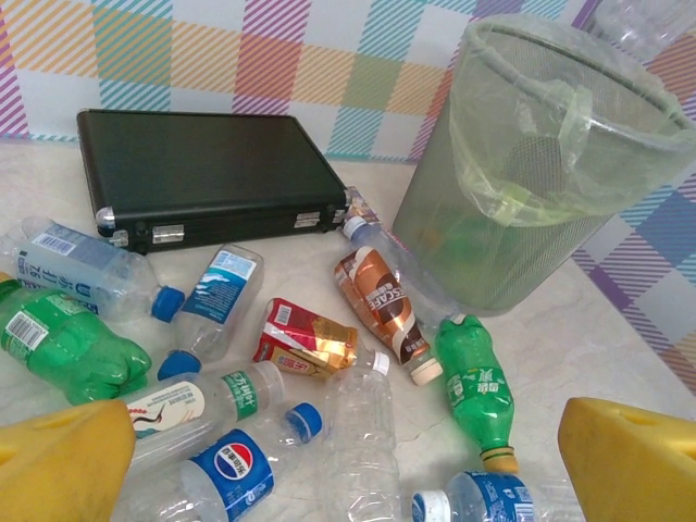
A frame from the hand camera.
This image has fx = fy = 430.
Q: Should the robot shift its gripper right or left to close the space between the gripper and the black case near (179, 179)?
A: left
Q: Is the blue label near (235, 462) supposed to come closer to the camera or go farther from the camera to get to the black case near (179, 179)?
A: farther
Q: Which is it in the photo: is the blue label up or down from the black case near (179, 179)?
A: down
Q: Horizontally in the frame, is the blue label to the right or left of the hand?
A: left
